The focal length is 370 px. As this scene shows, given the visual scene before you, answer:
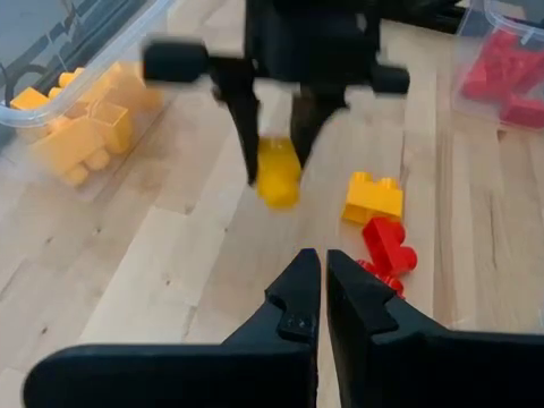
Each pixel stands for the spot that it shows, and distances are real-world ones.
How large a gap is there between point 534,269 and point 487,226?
0.07m

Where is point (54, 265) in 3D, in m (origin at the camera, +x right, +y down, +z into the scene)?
(-0.225, 0.064, 0.380)

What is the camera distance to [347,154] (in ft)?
1.64

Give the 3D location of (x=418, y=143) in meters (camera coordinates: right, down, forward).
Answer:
(0.211, -0.087, 0.524)

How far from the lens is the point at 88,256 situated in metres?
0.39

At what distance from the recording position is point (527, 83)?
0.51 meters

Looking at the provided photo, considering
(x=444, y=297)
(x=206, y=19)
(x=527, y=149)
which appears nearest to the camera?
(x=444, y=297)

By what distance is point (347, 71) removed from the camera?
0.20 meters

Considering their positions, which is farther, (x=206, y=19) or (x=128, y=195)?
(x=206, y=19)

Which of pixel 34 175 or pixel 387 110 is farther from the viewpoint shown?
pixel 387 110

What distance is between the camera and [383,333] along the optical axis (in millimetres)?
60

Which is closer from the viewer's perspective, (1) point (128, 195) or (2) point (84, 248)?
(2) point (84, 248)

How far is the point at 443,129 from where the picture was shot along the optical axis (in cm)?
54.6

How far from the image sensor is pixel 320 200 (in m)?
0.45

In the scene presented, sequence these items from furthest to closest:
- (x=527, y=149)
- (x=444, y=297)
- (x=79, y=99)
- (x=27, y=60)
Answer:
(x=527, y=149), (x=27, y=60), (x=444, y=297), (x=79, y=99)

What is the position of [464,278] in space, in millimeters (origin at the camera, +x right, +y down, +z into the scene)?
(216, 84, 408)

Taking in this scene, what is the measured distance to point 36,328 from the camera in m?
0.34

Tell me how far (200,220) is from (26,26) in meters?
0.33

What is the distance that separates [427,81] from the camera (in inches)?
24.09

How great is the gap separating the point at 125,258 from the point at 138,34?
238mm

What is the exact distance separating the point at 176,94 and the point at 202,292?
0.31m

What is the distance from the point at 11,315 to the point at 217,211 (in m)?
0.23

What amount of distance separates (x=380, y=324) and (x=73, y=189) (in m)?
0.45
